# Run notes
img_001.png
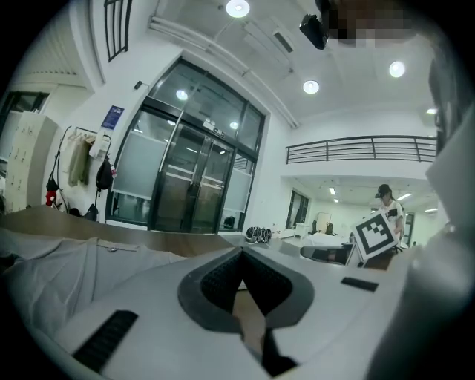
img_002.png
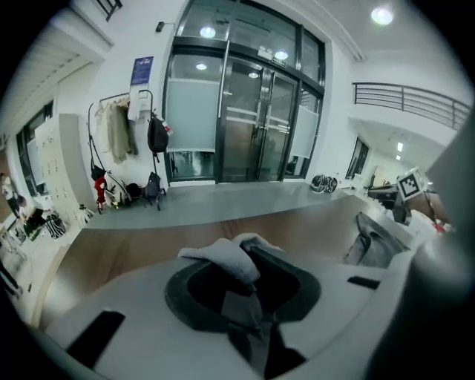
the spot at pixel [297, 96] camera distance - 1.85m.
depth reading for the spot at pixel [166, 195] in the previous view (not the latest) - 2.14m.
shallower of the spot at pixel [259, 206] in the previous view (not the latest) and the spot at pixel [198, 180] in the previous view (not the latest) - The spot at pixel [198, 180] in the previous view (not the latest).
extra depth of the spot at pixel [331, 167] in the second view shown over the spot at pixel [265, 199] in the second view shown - 0.94m.
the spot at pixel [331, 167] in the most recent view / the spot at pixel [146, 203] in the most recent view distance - 4.53m.
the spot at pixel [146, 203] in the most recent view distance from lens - 1.39m.
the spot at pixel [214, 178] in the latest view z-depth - 2.20m.
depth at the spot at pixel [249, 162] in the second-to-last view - 3.60m.
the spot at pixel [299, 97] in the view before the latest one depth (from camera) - 3.09m.
